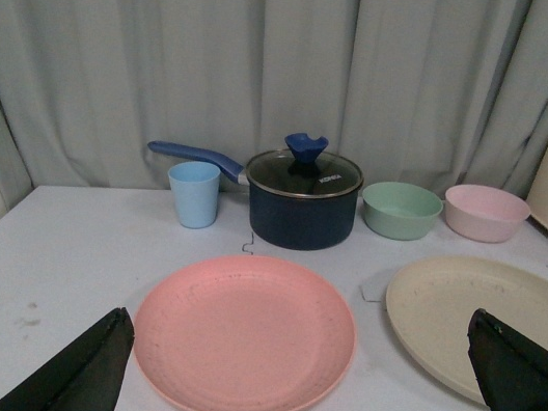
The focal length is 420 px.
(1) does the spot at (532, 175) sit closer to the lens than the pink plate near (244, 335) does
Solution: no
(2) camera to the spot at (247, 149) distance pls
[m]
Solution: 0.685 m
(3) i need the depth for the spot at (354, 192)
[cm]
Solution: 57.4 cm
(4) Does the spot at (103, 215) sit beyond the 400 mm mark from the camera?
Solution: yes
